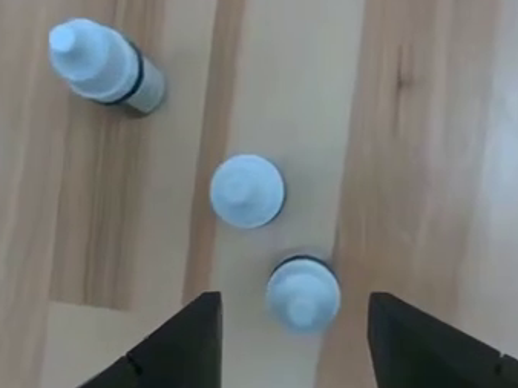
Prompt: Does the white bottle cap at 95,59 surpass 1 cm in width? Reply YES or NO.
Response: YES

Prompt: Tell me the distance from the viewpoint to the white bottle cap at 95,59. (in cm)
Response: The camera is separated from the white bottle cap at 95,59 by 11.4 cm.

